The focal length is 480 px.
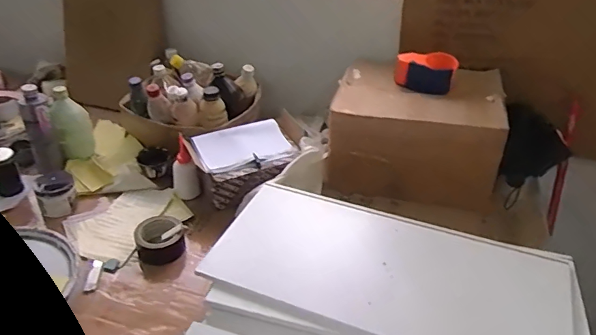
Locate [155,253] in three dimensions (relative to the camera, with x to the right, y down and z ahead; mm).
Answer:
(-289, 174, 965)

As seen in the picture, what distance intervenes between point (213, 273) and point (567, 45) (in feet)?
3.020

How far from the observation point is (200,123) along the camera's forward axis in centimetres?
114.2

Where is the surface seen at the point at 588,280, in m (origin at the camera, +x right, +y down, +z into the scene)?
(0.775, 0.303, 1.275)

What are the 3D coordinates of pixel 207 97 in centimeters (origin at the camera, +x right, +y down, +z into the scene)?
(-21.1, -16.4, 111.2)

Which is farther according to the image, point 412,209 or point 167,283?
point 412,209

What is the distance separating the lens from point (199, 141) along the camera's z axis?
1.124 metres

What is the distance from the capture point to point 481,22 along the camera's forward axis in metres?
1.101

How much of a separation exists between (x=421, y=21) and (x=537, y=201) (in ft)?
1.669

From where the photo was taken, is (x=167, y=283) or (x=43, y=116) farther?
(x=43, y=116)

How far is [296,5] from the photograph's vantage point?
1.153 meters

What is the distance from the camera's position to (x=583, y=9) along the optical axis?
1019mm

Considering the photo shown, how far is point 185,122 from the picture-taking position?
1133 mm

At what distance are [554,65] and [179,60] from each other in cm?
90.8

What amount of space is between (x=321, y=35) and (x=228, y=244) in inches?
23.60

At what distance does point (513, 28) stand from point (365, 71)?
0.350m

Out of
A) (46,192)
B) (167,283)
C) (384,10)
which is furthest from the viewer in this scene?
(384,10)

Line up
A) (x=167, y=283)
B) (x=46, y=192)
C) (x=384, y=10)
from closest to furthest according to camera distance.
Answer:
(x=167, y=283)
(x=46, y=192)
(x=384, y=10)

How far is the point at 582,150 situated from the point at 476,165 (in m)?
0.369

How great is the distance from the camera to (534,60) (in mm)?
1123

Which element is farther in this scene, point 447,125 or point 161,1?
point 161,1

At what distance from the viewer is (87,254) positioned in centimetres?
96.6

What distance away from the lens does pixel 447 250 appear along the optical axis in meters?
0.850
